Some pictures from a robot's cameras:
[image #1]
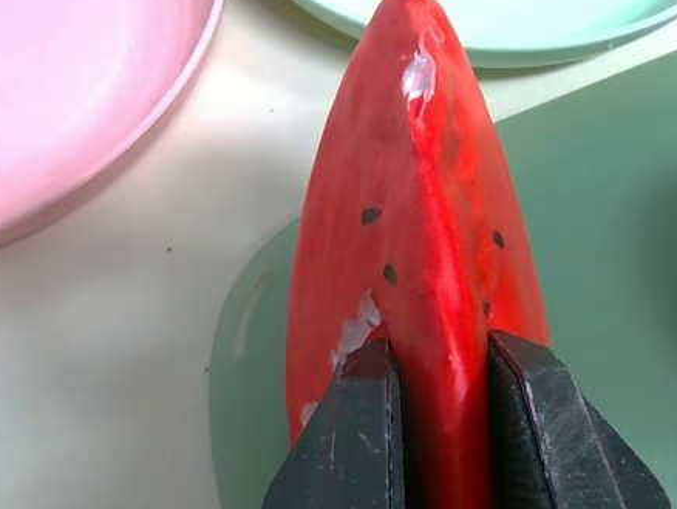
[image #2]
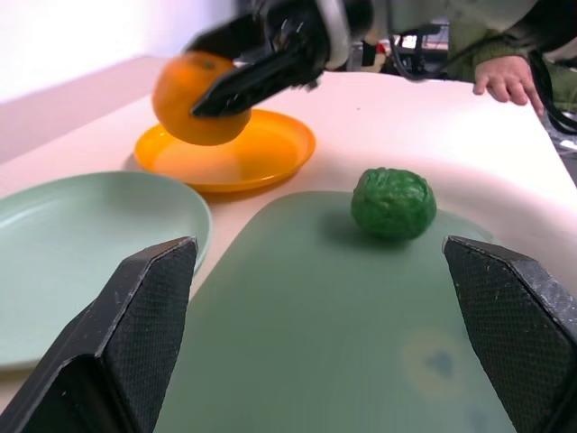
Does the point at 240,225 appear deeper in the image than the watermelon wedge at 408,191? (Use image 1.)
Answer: Yes.
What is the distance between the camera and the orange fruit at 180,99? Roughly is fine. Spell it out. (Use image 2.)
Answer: Twenty-five centimetres.
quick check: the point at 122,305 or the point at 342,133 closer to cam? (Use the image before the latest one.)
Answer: The point at 342,133.
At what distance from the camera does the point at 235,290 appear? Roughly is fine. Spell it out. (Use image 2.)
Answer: Twenty-five centimetres.
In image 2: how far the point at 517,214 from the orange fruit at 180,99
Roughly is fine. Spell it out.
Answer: Thirty-one centimetres.
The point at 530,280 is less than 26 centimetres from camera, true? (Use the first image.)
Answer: Yes.
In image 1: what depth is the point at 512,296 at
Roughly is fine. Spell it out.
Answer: Nine centimetres.
